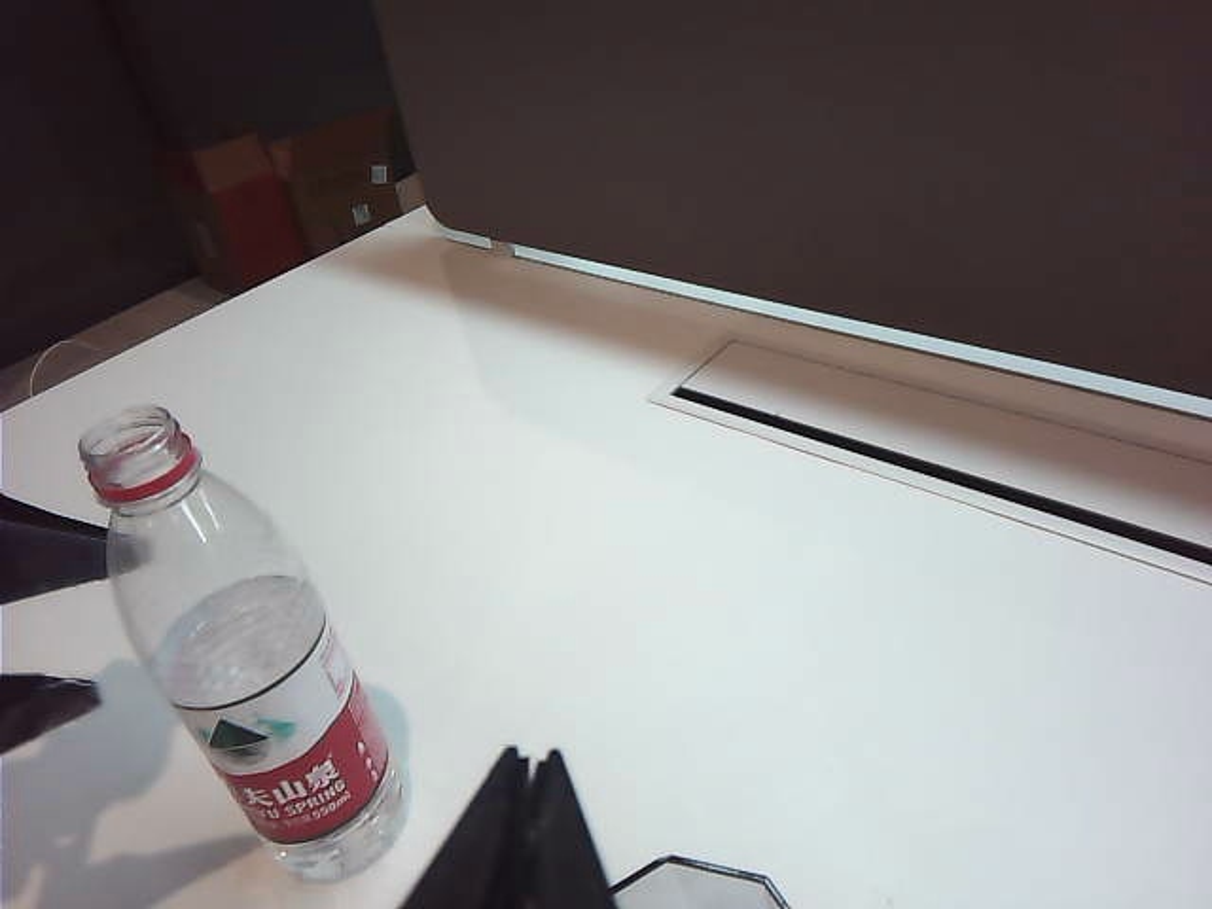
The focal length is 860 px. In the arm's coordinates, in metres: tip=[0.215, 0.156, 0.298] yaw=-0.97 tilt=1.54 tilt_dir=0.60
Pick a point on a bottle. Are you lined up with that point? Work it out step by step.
Bottle: pixel (220, 606)
Where the gripper would land if lowered vertically: below the image
Error right in the image ~ -0.138 m
Error up in the image ~ 0.154 m
Image right, in the arm's axes = (cos(yaw), sin(yaw)) = (cos(-0.97), sin(-0.97)) = (0.565, -0.825)
Image up, in the arm's axes = (-sin(yaw), cos(yaw)) = (0.825, 0.565)
Move = error right * image right + error up * image up = -0.138 * (0.565, -0.825) + 0.154 * (0.825, 0.565) = (0.049, 0.201) m
Target = tip + move = (0.215, 0.156) + (0.049, 0.201) = (0.264, 0.357) m
Distance to move = sqrt(0.049**2 + 0.201**2) = 0.207 m
Lined up (within 0.02 m)? 0.207 >= 0.02, so no
